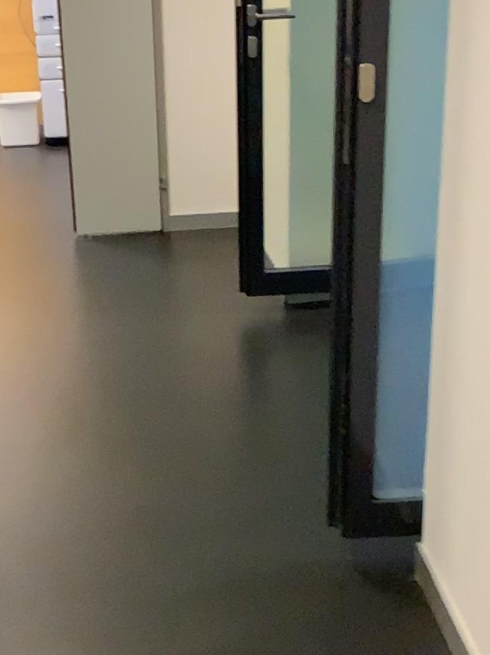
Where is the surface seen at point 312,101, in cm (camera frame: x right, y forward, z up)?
(23, 413, 77)

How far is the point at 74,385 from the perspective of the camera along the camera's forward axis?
3817mm

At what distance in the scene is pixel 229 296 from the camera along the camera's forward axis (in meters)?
4.73

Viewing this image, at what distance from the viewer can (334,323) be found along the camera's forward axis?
98.5 inches

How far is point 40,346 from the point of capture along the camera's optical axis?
421 centimetres

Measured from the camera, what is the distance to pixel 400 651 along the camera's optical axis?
2.35 m

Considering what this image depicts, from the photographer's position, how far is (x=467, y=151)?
2.17 m

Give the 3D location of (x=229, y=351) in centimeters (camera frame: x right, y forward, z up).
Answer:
(-5, 407, -8)

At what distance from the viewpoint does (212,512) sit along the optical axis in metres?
2.95

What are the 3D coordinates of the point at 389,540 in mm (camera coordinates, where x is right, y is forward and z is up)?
(321, 2623, -472)

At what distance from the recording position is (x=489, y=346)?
82.0 inches

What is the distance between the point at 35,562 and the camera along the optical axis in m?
2.73
